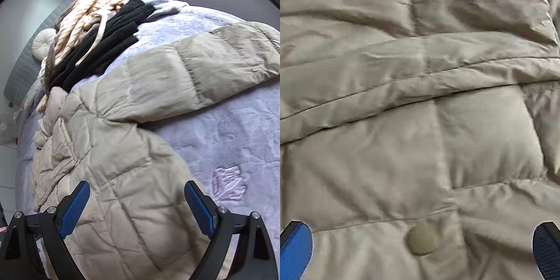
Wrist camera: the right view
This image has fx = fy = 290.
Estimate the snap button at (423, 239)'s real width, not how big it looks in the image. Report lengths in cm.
1.7 cm
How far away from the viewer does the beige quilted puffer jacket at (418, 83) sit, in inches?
6.2 in
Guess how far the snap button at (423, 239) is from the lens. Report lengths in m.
0.139 m
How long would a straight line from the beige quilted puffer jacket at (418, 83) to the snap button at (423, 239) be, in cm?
8.2 cm
